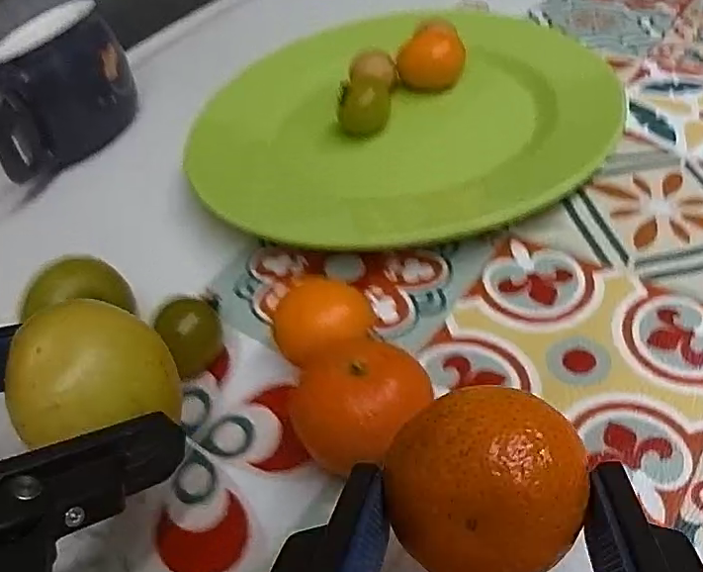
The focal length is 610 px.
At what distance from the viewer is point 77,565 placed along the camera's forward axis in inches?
7.03

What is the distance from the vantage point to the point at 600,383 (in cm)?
18.5

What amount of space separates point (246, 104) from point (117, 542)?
0.778 feet

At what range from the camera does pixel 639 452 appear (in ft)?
0.540

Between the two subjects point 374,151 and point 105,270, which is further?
point 374,151

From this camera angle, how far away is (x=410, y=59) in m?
0.308

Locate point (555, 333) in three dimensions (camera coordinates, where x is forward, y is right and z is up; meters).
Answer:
(0.202, 0.070, -0.016)

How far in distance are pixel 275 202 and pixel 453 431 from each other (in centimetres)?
17.5

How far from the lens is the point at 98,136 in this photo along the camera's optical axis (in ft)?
1.177

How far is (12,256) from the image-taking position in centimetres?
31.2

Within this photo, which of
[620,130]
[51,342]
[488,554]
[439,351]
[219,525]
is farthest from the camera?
[620,130]

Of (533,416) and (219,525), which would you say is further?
(219,525)

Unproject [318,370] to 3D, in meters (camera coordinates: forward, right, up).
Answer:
(0.172, -0.010, -0.024)

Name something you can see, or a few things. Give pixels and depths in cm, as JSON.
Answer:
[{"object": "green plate", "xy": [518, 168], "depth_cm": 24.8}, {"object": "dark blue mug", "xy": [58, 84], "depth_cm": 32.4}]

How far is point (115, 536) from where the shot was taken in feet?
0.603

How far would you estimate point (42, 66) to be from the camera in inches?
12.33

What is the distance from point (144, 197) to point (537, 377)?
0.747 feet

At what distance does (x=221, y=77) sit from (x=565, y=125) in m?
0.246
